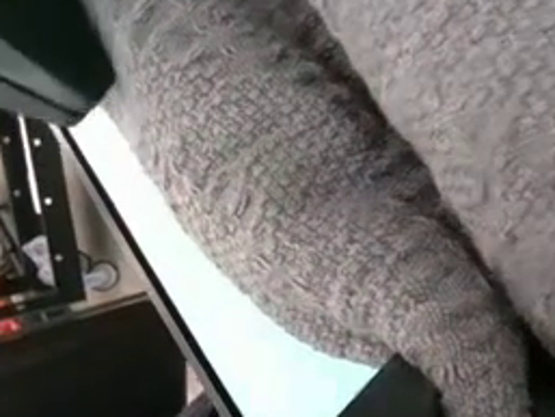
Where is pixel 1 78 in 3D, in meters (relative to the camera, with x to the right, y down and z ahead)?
(-0.041, -0.019, 0.115)

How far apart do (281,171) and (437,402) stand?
0.124 ft

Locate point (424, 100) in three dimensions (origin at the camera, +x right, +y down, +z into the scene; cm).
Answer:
(1.8, -1.3, 8.5)

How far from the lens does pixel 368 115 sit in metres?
0.095

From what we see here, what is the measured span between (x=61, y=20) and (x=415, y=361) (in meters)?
0.075

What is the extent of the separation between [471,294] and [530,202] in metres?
0.014

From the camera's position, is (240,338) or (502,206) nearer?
(502,206)

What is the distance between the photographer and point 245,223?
0.330 ft

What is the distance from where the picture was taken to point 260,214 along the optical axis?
9.9 centimetres

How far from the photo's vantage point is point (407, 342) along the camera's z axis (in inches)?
3.41

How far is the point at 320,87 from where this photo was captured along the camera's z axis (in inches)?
3.81

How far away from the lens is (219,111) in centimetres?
10.1

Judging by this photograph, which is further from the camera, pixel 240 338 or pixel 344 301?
pixel 240 338

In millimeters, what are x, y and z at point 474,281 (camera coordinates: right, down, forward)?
(25, 9, 86)

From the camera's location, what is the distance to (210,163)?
102 mm

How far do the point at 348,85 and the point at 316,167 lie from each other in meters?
0.012

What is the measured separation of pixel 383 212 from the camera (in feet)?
0.302

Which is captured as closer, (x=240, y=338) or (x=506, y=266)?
(x=506, y=266)

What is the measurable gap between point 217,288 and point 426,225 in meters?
0.123

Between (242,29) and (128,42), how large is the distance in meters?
0.017

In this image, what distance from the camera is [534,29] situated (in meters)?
0.075
